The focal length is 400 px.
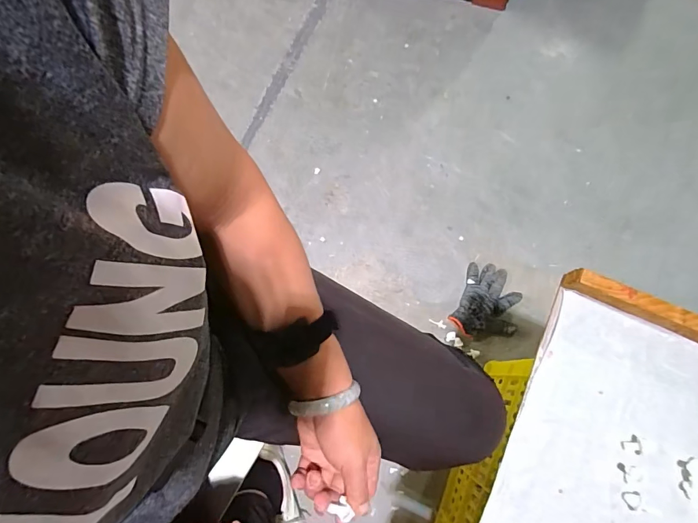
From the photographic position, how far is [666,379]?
0.487 meters

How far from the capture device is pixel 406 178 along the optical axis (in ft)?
3.271

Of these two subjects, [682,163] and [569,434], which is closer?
[569,434]

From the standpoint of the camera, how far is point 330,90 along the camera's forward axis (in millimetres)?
1061

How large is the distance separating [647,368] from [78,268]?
0.591 meters

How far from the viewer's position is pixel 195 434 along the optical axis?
0.301 m

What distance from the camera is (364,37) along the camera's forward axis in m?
1.106

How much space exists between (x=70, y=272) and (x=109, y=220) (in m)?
0.027

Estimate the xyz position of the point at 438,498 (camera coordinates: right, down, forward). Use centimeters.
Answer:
(18.3, 48.2, 81.4)

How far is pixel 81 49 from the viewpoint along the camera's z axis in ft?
0.436

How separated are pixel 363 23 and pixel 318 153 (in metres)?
0.419

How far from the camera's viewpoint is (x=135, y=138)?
17.3 cm

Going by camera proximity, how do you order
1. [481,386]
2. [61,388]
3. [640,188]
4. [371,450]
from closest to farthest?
[61,388]
[371,450]
[481,386]
[640,188]

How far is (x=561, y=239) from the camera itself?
0.969 metres

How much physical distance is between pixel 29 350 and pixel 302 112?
99.1 centimetres

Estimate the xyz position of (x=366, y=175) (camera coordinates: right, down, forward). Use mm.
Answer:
(44, -214, 995)

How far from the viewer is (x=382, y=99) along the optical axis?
1060mm

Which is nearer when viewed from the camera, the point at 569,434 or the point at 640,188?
the point at 569,434

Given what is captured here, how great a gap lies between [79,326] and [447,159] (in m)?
0.975

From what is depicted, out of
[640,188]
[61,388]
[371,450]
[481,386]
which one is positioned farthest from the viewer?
[640,188]

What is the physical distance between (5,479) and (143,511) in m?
0.155

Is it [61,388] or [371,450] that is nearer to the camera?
[61,388]

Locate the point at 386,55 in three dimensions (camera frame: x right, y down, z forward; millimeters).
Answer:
(104, -564, 1094)
